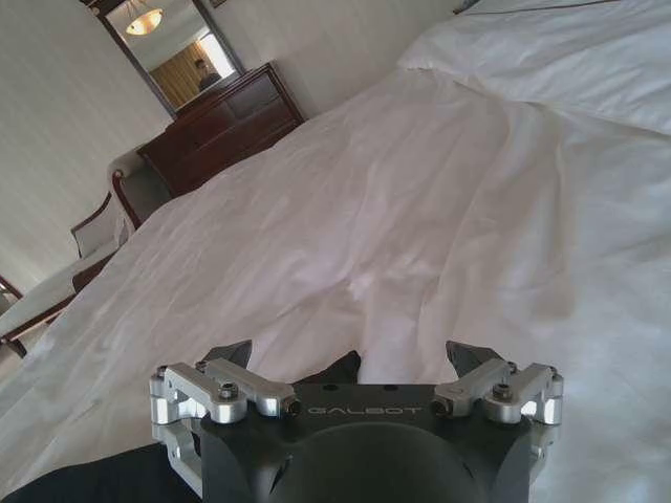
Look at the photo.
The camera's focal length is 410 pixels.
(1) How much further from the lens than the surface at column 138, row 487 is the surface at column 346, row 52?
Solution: 2.85 meters
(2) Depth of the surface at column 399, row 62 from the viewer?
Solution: 1.45 meters
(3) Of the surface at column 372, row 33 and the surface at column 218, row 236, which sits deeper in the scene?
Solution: The surface at column 372, row 33
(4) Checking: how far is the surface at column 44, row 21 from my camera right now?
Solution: 2.98 meters
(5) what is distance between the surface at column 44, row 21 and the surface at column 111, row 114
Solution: 0.73 meters
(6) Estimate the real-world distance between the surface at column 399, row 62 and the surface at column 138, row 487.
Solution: 1.47 meters
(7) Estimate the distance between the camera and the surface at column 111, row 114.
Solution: 3.30 meters
